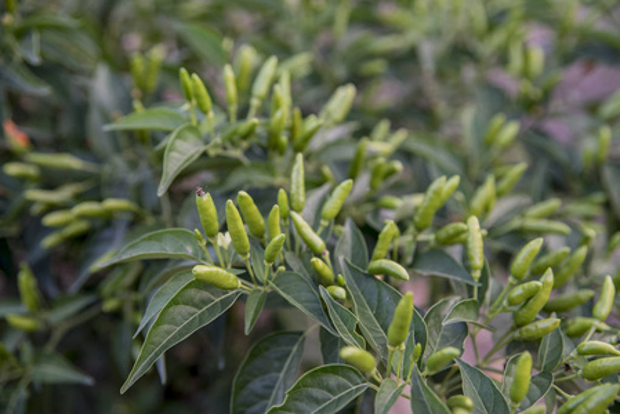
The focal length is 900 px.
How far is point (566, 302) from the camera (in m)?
0.408
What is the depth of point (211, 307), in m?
0.375
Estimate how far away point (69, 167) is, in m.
0.519
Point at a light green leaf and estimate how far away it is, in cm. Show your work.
Position in the image: (181, 322)
Opposite edges: (120, 389), (220, 289)
Span in pixels = √((220 − 120)² + (389 − 289)²) = 141 px
Real span ≈ 5.8 cm
Depth = focal length × real span ÷ span in pixels = 900 × 5.8 ÷ 141 = 37.0 cm
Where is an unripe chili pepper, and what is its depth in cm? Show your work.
Position in the image: (475, 247)
Opposite edges: (472, 215), (477, 280)
Span in pixels = √((477 − 472)² + (280 − 215)²) = 65 px
Real span ≈ 2.9 cm
Depth = focal length × real span ÷ span in pixels = 900 × 2.9 ÷ 65 = 40.2 cm
